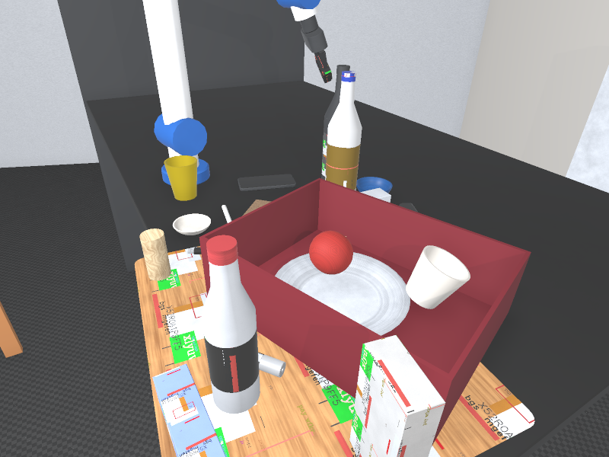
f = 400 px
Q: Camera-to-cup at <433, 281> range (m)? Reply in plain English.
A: It's 0.608 m away.
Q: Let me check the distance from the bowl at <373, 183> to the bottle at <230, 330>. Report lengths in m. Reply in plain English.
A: approx 0.714 m
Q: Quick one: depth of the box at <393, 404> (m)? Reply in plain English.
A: About 0.339 m from the camera.
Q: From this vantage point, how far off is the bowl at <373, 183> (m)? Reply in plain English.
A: Around 1.048 m.
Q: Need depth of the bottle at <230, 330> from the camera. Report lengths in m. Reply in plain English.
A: About 0.421 m from the camera.
